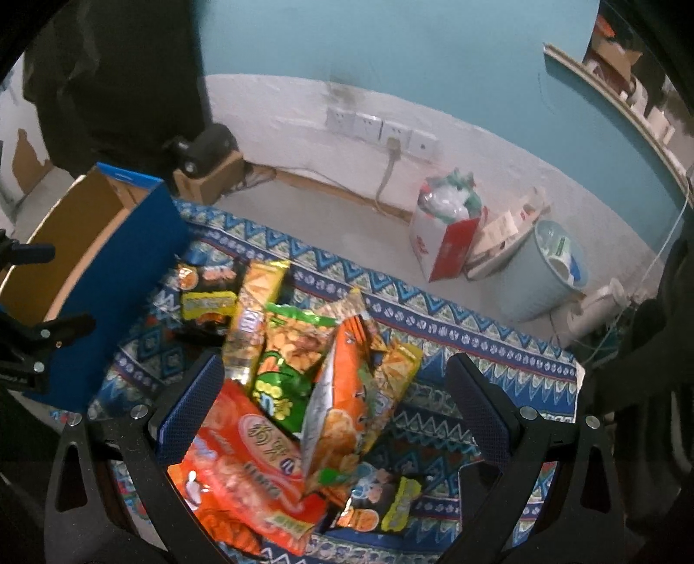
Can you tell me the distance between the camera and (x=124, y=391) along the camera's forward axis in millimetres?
217

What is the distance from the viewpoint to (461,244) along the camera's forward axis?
2.123 feet

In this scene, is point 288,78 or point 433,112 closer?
point 433,112

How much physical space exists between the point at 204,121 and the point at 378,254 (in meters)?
0.844

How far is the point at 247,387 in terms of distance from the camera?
9.05 inches

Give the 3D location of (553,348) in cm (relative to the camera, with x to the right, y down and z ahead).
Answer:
(31.4, 9.7, 28.3)

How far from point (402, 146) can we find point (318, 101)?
288mm

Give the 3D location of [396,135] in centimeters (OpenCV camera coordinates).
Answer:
(17.4, -41.8, 67.7)

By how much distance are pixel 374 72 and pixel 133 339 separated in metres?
0.768

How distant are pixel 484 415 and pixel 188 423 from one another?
9.6 cm

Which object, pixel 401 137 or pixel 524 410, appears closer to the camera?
pixel 524 410

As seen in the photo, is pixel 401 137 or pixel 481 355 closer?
pixel 481 355

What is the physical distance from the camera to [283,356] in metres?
0.218

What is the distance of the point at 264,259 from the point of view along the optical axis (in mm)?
331

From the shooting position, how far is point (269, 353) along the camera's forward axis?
0.224 m

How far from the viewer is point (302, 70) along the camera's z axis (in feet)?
1.969

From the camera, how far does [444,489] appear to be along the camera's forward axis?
8.54 inches

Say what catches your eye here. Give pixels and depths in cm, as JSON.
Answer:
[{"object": "orange snack packet", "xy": [256, 460], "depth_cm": 16.4}]
